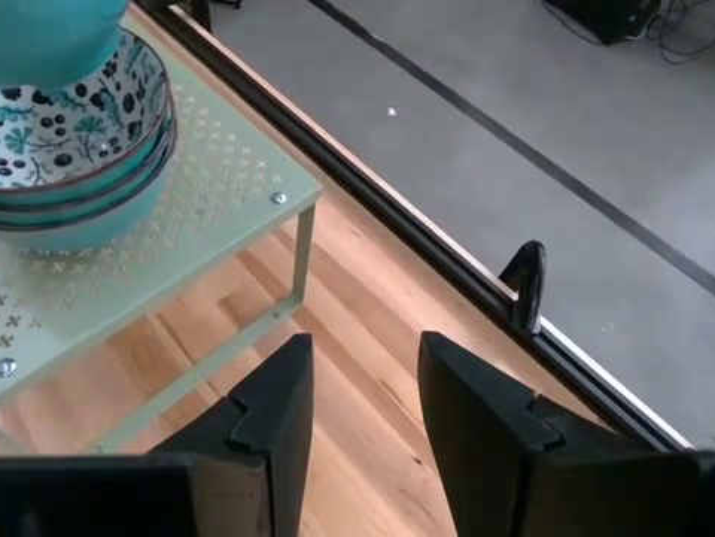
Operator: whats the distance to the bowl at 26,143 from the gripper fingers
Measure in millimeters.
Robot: The straight-line distance between the gripper tips and the bowl at 26,143 is 228 mm.
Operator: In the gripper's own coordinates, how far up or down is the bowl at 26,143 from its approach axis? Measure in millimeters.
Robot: The TCP, moving up or down in the gripper's frame to center on the bowl at 26,143, needs to go 30 mm up.
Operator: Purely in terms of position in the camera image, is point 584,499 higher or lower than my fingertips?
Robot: In the camera image, point 584,499 appears lower than the fingertips.
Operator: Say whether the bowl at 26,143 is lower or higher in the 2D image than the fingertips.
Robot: In the 2D image, the bowl at 26,143 appears higher than the fingertips.
